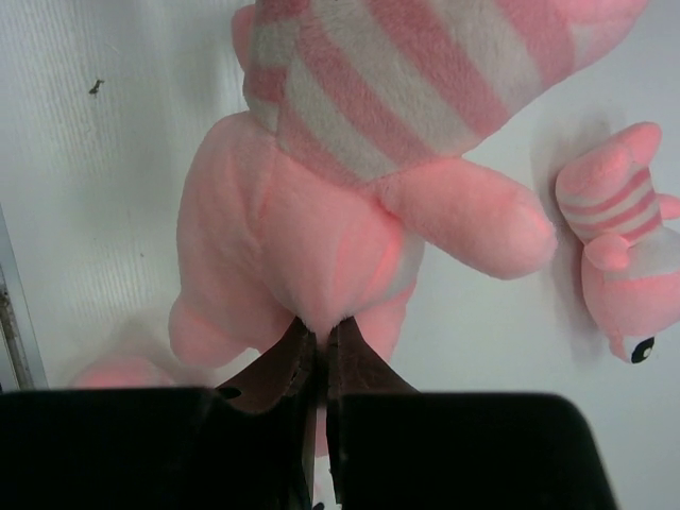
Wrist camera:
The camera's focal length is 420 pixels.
> How do the spot at pixel [564, 197] and the spot at pixel [77, 271] compare, which is closer to the camera?
the spot at pixel [77, 271]
> How do the spot at pixel [88, 53] and the spot at pixel [417, 21] compare, which is closer to the camera?
the spot at pixel [417, 21]
> How do the spot at pixel [14, 279] and the spot at pixel [600, 238] compare, which is closer to the camera?
the spot at pixel [14, 279]
> How far off is the spot at pixel [2, 175] from whoever took this picture? [centimeters] Round it. Don't use digits.
twenty-seven centimetres
> In three-dimensional space, how far apart are the spot at pixel [88, 53] and the spot at pixel [77, 271]? [centimeters] Round it. Don't use digits.
fifteen centimetres
